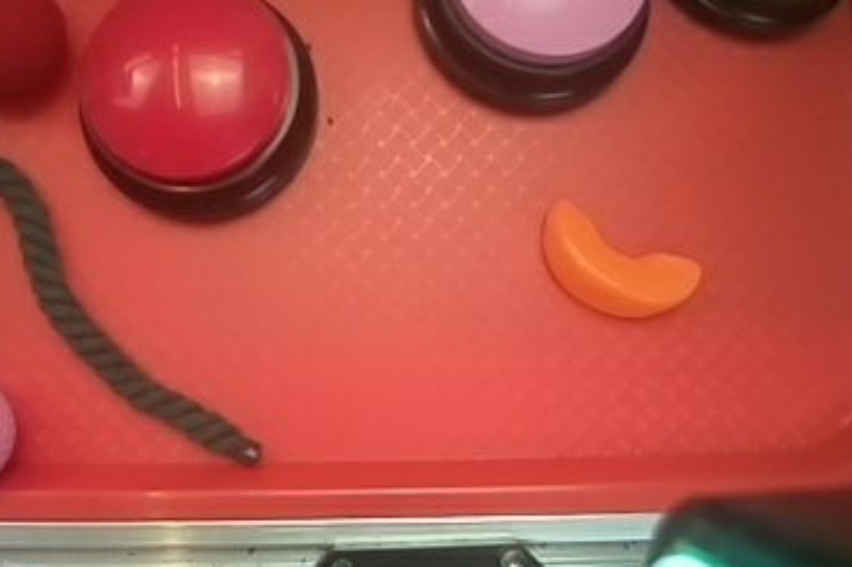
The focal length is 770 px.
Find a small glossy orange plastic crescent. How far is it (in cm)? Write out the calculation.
Pixel: (615, 267)
Endpoints: (543, 237), (680, 302)
Span in pixels = √((680 − 543)² + (302 − 237)²) = 152 px
Physical span ≈ 5.5 cm
Distance = focal length × physical span ÷ span in pixels = 770 × 5.5 ÷ 152 = 27.9 cm
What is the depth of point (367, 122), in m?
0.291
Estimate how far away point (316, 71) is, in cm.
29.2
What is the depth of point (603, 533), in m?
0.282
